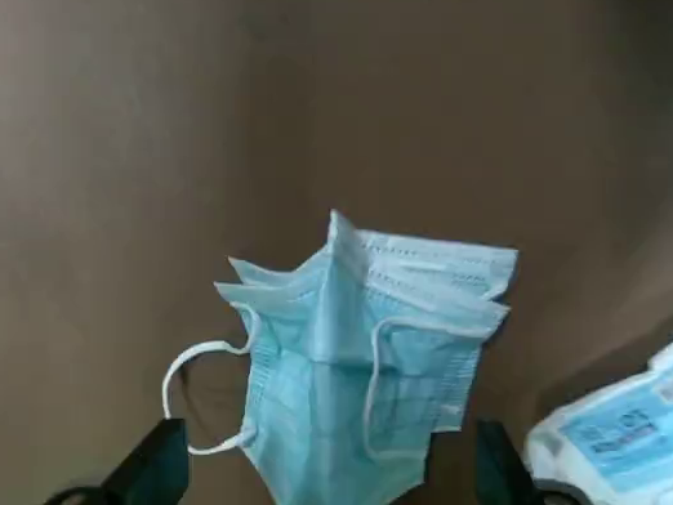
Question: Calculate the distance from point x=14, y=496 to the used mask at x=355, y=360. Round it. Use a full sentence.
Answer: A straight line from point x=14, y=496 to the used mask at x=355, y=360 would be 20 cm long.

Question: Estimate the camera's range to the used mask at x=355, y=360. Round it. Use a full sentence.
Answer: The camera is separated from the used mask at x=355, y=360 by 19 cm.

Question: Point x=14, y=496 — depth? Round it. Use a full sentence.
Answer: The z-distance from the camera to point x=14, y=496 is 26 cm.

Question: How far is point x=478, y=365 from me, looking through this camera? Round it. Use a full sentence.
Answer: In camera coordinates, point x=478, y=365 has a depth of 20 cm.

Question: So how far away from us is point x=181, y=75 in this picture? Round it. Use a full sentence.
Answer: Seen from the camera, point x=181, y=75 lies at a depth of 17 cm.

